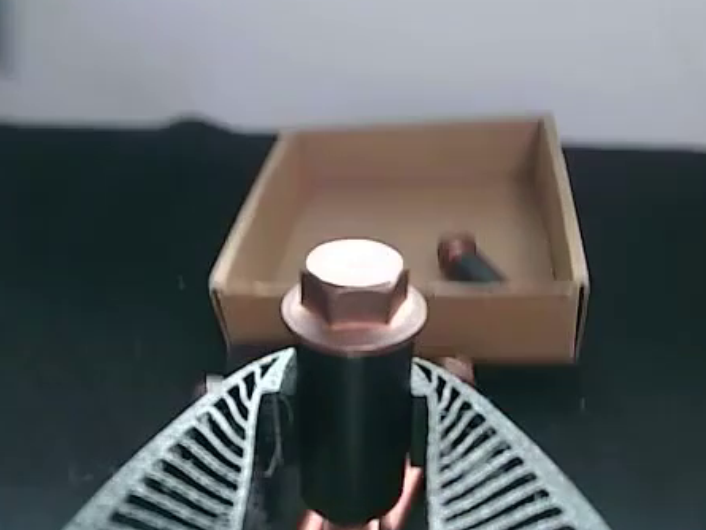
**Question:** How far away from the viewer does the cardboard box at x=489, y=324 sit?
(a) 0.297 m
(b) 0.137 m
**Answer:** a

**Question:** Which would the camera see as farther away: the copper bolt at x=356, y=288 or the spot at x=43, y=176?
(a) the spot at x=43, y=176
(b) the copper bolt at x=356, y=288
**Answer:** a

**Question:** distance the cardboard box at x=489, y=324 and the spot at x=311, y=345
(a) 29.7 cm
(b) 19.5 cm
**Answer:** b

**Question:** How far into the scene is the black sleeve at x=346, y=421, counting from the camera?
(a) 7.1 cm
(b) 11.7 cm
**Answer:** b

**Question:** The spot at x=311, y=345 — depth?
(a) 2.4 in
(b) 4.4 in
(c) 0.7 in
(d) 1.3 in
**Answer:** b

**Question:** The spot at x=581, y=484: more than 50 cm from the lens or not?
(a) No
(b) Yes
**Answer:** a

